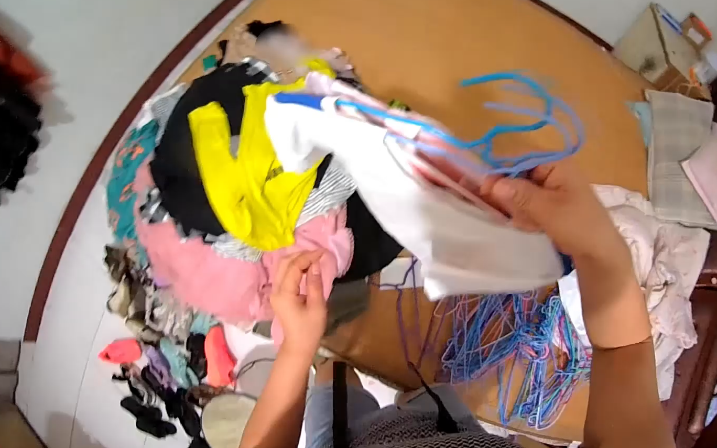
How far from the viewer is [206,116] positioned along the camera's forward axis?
0.730 meters

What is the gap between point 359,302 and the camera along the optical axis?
85.6 cm

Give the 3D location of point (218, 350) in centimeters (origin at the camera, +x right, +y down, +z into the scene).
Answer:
(-58.2, 53.0, 117.5)

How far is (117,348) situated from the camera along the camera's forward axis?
1.121 metres

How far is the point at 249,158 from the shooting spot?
2.372ft

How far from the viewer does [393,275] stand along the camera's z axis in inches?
34.83

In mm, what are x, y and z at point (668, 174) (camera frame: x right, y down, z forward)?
(1381, -179, 929)

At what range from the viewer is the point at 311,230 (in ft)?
2.698

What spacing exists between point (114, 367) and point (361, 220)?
4.460ft

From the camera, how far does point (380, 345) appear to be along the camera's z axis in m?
0.820

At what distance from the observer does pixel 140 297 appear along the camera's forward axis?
1.203 meters

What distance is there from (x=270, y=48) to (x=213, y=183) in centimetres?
58.0

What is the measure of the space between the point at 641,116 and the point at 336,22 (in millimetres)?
1412

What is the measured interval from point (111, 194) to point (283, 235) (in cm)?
64.6

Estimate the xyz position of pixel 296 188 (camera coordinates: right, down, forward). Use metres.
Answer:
(-0.150, -0.084, 0.772)

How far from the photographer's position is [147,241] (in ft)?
2.522

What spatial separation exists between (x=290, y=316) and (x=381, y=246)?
50.2cm
